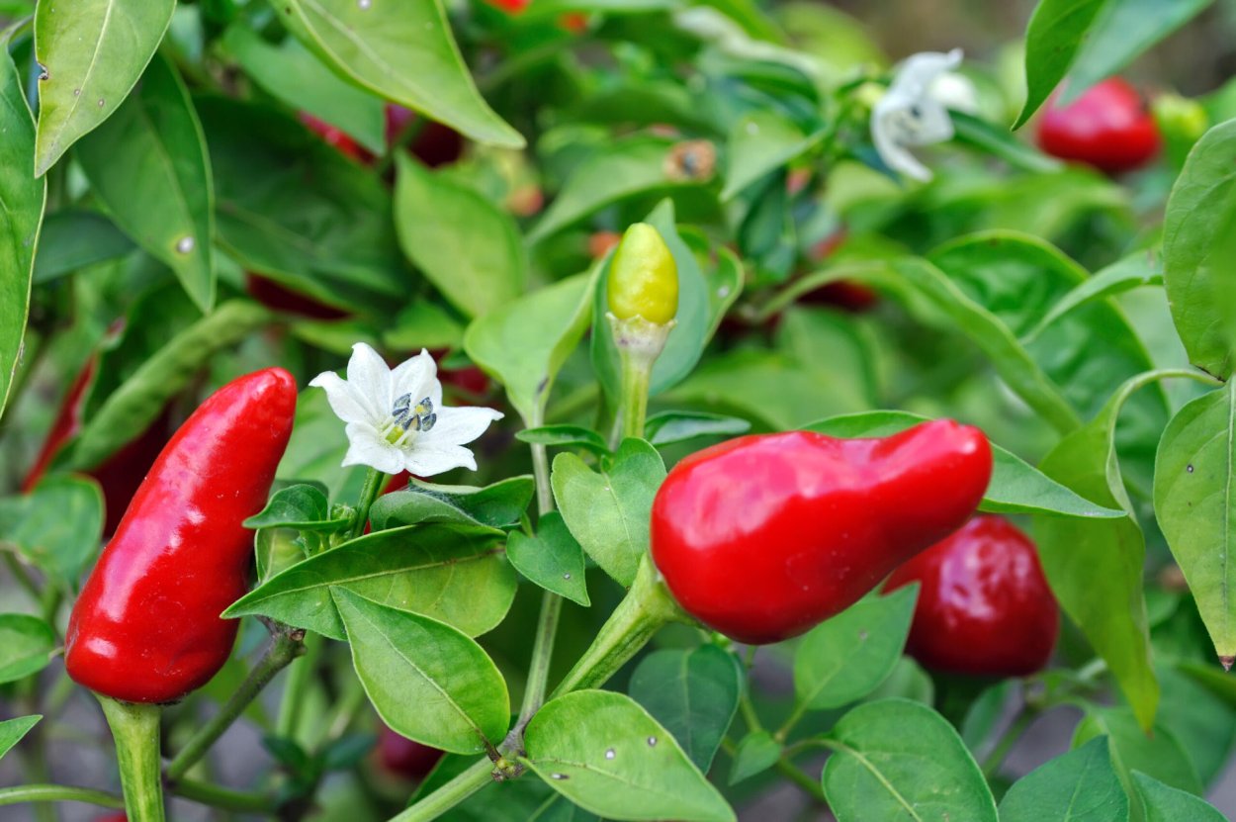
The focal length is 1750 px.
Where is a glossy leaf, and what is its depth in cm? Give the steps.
Position in the image: (395, 580)
Opposite edges: (223, 612), (510, 570)
Apparent size = √((510 - 223)² + (612 - 570)²) = 290 px
Physical size ≈ 3.4 cm
Depth = focal length · physical size / apparent size = 1750 · 3.4 / 290 = 20.5 cm
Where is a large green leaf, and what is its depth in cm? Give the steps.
Position in the image: (158, 178)
Opposite edges: (146, 69), (203, 312)
Apparent size = √((203 - 146)² + (312 - 69)²) = 250 px
Physical size ≈ 3.6 cm
Depth = focal length · physical size / apparent size = 1750 · 3.6 / 250 = 25.2 cm
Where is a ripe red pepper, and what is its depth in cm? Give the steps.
Position in the image: (807, 521)
Opposite edges: (659, 566), (990, 462)
Apparent size = √((990 - 659)² + (566 - 462)²) = 347 px
Physical size ≈ 3.8 cm
Depth = focal length · physical size / apparent size = 1750 · 3.8 / 347 = 19.2 cm
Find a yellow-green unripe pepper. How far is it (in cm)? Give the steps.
Position in the image: (643, 277)
Opposite edges: (638, 223), (648, 321)
Apparent size = √((648 - 638)² + (321 - 223)²) = 99 px
Physical size ≈ 1.2 cm
Depth = focal length · physical size / apparent size = 1750 · 1.2 / 99 = 21.2 cm
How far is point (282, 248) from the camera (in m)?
0.28
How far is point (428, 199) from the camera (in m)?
0.29
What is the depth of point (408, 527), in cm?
20.2
